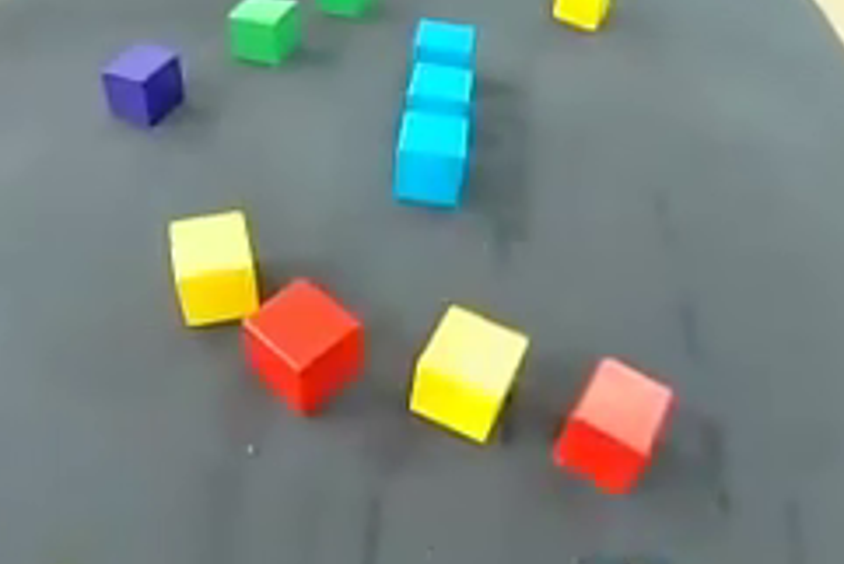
If the arm must stay on the far side of the purple cube @ (x=141, y=82) from the yellow cube @ (x=471, y=362), which side of the purple cube @ (x=141, y=82) should it be on, left or right?

left

If a torch held at the camera lights two identical objects, which ends up lit more weakly, the green cube @ (x=267, y=22) or the red cube @ (x=611, y=439)?

the green cube

If the red cube @ (x=611, y=439) and the purple cube @ (x=141, y=82) were towed in a line straight toward the camera, would the purple cube @ (x=141, y=82) be in front?

no

Sweeping a sheet leftward across the whole view, which ends up covered last: the purple cube @ (x=141, y=82) or the red cube @ (x=611, y=439)?

the purple cube

Which direction, as seen by the camera, would carry the red cube @ (x=611, y=439) toward the green cube @ (x=267, y=22) rather than away from it: right or left?

left

